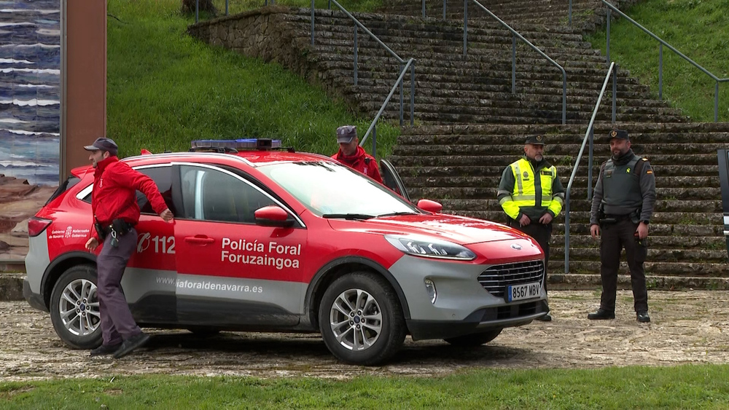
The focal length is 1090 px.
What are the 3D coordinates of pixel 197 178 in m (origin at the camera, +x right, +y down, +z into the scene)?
(-1.35, -0.21, 8.83)

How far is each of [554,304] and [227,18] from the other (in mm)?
14080

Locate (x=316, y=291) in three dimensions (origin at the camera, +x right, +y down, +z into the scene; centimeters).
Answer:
(-36, 65, 812)

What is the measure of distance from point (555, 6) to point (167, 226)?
21462 mm

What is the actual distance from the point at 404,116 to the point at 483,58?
3.79 m

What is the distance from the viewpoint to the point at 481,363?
8.02m

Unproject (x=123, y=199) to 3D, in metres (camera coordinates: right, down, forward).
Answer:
(-1.92, -0.05, 8.69)

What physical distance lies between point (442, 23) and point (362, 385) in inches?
733

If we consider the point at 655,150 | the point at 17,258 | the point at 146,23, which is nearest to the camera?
the point at 17,258

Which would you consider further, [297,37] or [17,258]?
[297,37]

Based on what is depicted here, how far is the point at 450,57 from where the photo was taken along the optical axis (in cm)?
2309

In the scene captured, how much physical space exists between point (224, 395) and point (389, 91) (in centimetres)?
1514

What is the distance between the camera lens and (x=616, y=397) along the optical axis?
6.34 metres

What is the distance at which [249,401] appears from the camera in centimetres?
642

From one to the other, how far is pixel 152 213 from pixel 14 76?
5159 mm

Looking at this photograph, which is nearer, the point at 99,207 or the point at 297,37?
the point at 99,207

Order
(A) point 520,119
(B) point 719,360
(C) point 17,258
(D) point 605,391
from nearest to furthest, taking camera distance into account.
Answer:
(D) point 605,391, (B) point 719,360, (C) point 17,258, (A) point 520,119

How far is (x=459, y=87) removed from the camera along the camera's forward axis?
71.5 feet

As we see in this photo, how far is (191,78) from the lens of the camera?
71.6 feet

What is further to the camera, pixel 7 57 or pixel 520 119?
pixel 520 119

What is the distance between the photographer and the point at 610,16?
93.6ft

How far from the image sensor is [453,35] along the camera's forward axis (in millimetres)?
24281

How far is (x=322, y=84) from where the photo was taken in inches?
846
